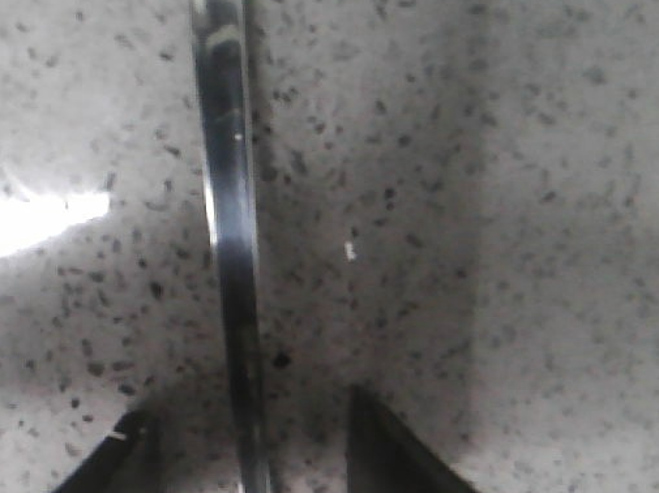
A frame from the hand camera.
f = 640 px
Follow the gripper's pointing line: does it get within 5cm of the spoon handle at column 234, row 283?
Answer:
Yes.
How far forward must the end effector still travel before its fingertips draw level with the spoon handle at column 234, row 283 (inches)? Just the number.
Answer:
0.4
